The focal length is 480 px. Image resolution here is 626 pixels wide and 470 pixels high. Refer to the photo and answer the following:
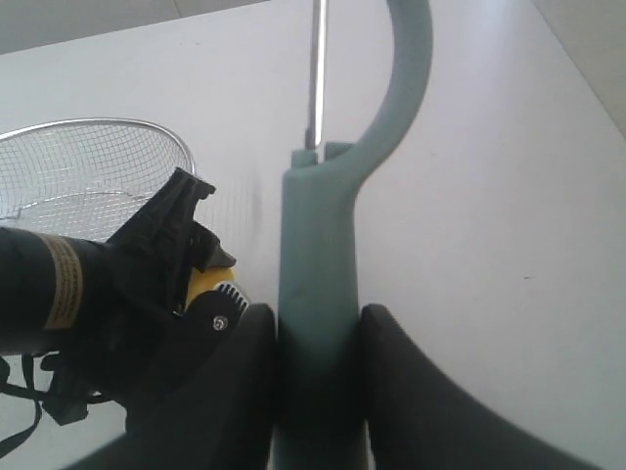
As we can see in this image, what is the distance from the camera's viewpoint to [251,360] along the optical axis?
90 millimetres

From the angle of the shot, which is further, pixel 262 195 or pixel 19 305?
pixel 262 195

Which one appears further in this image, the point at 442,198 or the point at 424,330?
the point at 442,198

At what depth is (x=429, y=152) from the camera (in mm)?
473

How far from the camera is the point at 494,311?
14.42 inches

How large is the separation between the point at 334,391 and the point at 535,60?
53.4 centimetres

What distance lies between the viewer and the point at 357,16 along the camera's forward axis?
64.2 centimetres

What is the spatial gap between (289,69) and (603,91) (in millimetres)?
343

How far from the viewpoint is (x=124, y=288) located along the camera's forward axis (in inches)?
9.25

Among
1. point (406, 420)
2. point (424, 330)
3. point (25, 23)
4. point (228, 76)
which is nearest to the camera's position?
point (406, 420)

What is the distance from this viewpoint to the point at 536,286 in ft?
1.226

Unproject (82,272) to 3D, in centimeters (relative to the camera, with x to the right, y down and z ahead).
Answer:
(-10.5, 2.6, 22.2)

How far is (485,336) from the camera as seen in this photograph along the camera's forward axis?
356 millimetres

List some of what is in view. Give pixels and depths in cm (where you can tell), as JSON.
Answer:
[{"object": "pale teal peeler", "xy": [319, 294], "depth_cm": 10.3}, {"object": "lemon", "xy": [205, 281]}]

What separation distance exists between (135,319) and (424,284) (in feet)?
0.773

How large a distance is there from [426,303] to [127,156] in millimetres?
338

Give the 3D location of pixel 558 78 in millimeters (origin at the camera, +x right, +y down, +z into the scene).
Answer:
(257, -142, 506)

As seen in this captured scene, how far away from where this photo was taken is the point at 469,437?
6.4 centimetres
